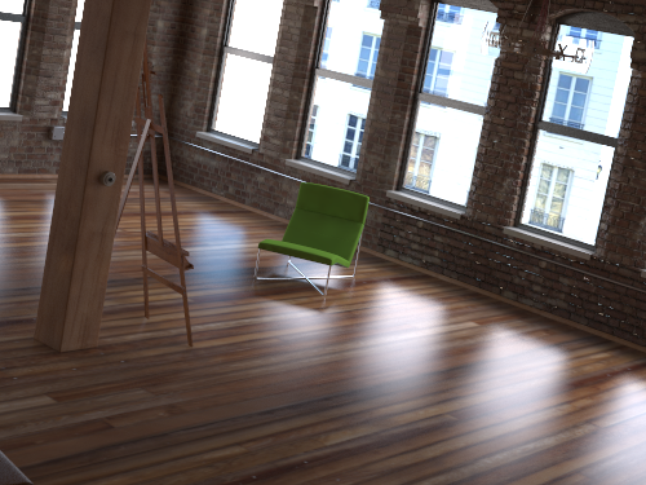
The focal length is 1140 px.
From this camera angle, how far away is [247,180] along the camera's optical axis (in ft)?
43.0

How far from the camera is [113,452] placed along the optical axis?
6.15m

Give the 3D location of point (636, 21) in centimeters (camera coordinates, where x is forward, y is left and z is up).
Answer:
(976, -274, 193)

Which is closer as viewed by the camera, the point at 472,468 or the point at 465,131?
the point at 472,468

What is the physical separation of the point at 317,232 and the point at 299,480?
463 centimetres

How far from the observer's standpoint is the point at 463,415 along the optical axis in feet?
24.8

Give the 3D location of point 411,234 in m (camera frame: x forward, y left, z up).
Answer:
(11.57, -0.90, 0.08)

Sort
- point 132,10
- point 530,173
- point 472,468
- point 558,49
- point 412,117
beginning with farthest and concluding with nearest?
point 412,117, point 530,173, point 558,49, point 132,10, point 472,468

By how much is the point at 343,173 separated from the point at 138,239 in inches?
100

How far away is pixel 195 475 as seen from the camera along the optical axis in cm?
603

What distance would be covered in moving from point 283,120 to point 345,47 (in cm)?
110

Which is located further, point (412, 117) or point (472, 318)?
point (412, 117)

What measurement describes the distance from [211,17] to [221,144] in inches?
59.5

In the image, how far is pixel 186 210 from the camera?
1250 centimetres

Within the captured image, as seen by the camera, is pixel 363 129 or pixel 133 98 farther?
pixel 363 129

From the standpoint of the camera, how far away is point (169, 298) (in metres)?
9.10

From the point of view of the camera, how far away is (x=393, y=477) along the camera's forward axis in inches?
252

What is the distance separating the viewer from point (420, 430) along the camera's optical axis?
23.6 ft

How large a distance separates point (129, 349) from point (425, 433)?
2061 mm

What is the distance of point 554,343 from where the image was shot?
9.70m

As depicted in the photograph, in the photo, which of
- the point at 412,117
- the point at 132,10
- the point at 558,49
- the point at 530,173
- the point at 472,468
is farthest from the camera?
the point at 412,117

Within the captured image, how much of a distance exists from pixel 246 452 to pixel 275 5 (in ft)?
24.9

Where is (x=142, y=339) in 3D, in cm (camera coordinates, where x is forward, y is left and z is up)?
(801, 122, -65)
